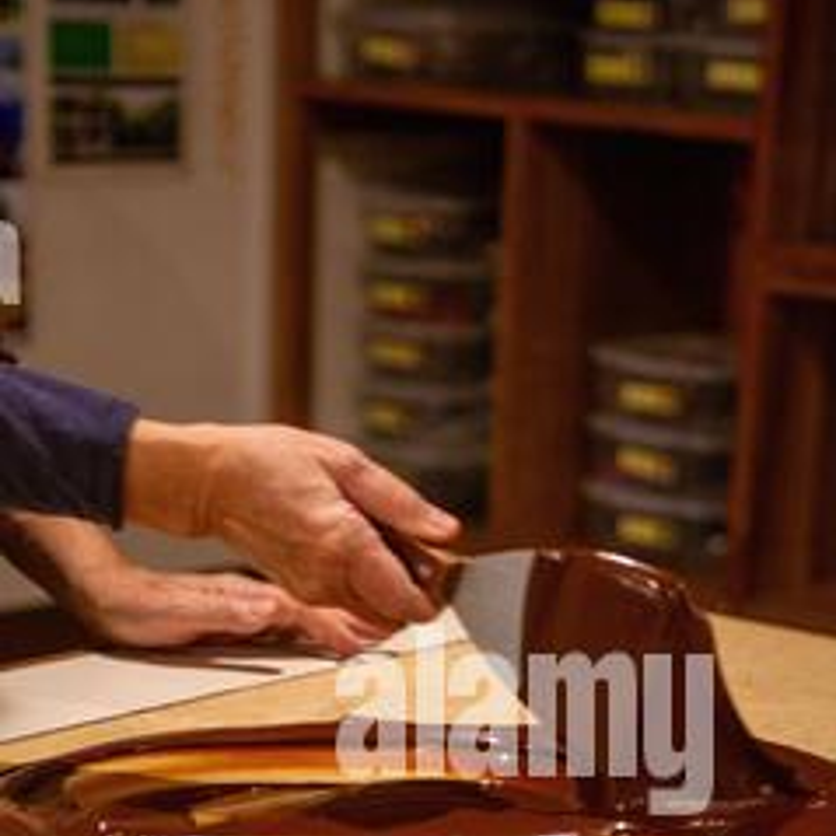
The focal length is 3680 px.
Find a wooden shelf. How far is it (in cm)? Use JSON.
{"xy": [533, 110], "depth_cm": 422.9}
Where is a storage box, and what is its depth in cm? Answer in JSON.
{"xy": [463, 47], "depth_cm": 432.6}
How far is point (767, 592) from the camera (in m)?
4.186
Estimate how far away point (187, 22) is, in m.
4.431
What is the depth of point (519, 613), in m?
2.976
